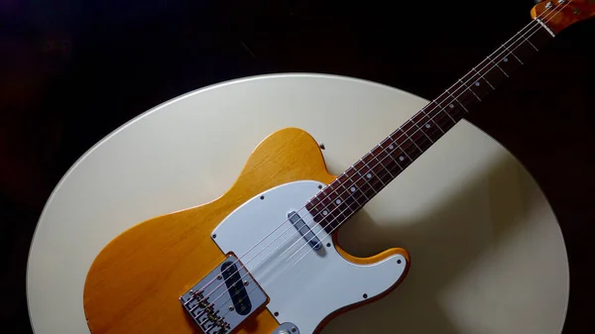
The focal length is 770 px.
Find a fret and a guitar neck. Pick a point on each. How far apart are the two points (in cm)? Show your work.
Fret: at (477, 83), depth ≈ 119.3 cm
Guitar neck: at (423, 130), depth ≈ 117.8 cm
Gap across the image ≈ 11.2 cm
Depth gap = 119.3 - 117.8 = 1.5 cm
Distance = sqrt(gap across the image^2 + depth gap^2) = sqrt(11.2^2 + 1.5^2) = 11.3 cm
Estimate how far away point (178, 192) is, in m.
1.24
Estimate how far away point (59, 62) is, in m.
1.53
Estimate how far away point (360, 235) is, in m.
1.23
